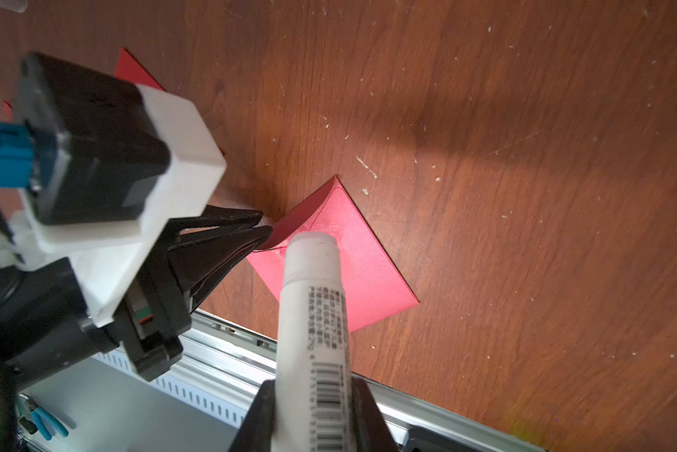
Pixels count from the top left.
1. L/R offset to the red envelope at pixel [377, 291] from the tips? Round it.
right by 2 inches
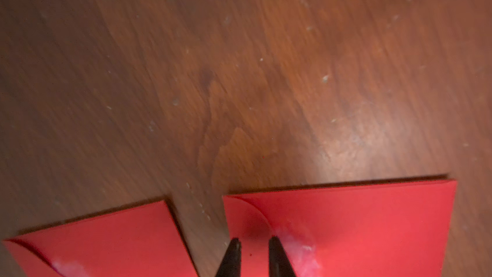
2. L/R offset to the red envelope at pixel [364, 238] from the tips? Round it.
right by 2 inches
